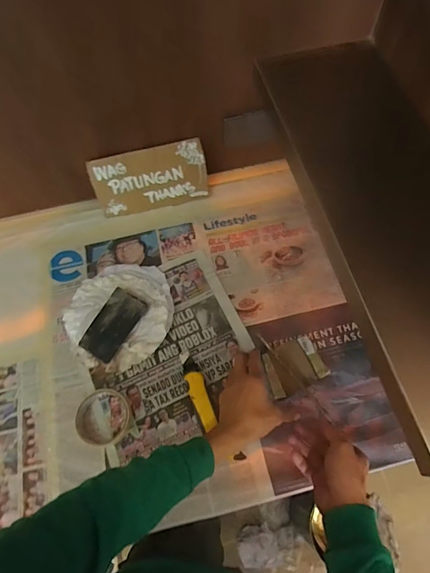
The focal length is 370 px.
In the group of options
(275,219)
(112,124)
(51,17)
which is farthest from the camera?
(275,219)

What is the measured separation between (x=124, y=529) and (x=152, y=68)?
2.091 ft

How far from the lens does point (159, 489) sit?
396mm

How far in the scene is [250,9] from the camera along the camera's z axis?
556 millimetres

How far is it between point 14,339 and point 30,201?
30.1 cm

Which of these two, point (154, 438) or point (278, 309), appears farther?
point (278, 309)

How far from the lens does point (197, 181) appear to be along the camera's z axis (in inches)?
29.23

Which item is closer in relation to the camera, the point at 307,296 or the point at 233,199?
the point at 307,296

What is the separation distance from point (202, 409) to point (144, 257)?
306mm

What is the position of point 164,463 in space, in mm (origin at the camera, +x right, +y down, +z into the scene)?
(-55, 192, 400)

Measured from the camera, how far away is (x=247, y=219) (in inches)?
29.23

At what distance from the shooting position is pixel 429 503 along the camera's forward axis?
120.9cm

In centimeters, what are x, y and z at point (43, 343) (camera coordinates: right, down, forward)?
(-29.9, 10.0, 64.2)

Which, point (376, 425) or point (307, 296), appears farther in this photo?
point (307, 296)

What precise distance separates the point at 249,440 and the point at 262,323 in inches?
8.60

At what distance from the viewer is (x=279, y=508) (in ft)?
2.996

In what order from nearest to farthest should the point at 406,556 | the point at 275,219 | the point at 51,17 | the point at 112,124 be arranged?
the point at 51,17 < the point at 112,124 < the point at 275,219 < the point at 406,556

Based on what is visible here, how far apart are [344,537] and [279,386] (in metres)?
0.224

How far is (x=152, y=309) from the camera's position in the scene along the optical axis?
0.630 m

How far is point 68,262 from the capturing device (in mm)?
709

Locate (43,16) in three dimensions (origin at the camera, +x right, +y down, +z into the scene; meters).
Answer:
(-0.242, -0.381, 0.520)

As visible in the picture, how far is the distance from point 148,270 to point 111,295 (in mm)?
84

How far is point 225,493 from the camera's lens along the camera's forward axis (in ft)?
1.780
